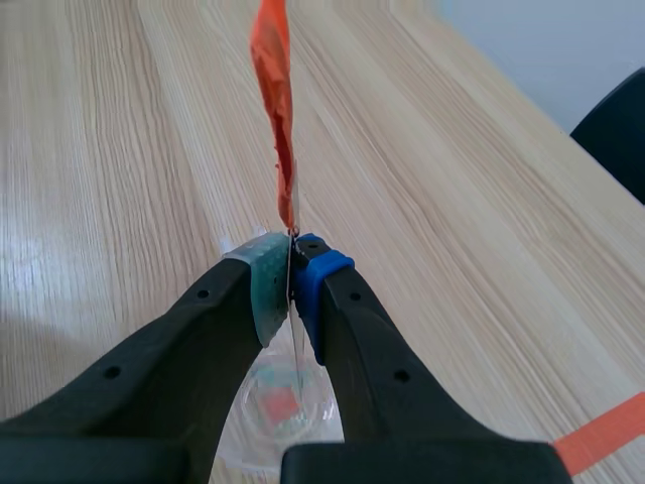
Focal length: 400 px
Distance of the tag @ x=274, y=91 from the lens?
3.9 in
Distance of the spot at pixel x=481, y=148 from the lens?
16.2 in
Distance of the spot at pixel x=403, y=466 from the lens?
1.7 in
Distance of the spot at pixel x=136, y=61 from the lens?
17.3 in
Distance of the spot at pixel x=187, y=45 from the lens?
18.3 in
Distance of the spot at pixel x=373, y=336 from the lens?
2.9 in
